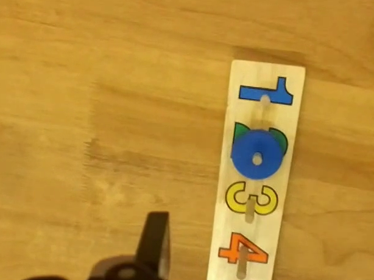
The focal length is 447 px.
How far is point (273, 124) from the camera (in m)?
0.34
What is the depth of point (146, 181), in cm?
36.7
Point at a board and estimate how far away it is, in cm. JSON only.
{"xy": [258, 275], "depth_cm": 37.9}
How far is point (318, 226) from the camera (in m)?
0.36
